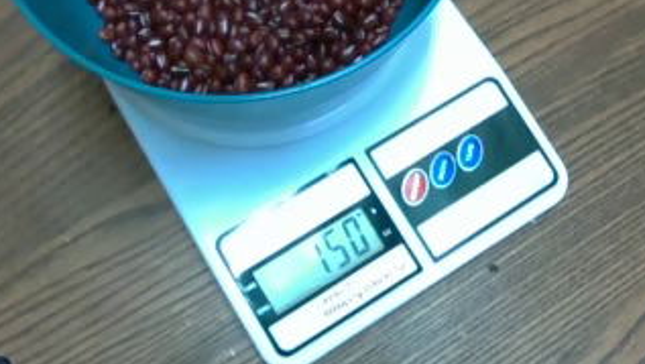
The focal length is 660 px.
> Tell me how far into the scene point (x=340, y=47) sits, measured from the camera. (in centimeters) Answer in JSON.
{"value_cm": 25.9}
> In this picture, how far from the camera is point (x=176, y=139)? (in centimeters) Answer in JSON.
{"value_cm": 28.2}
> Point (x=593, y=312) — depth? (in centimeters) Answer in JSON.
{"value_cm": 28.5}
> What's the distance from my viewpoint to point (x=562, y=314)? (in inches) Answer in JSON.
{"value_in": 11.2}
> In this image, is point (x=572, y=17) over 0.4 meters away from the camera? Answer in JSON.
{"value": false}
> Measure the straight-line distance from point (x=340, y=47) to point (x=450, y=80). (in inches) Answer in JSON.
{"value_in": 2.3}
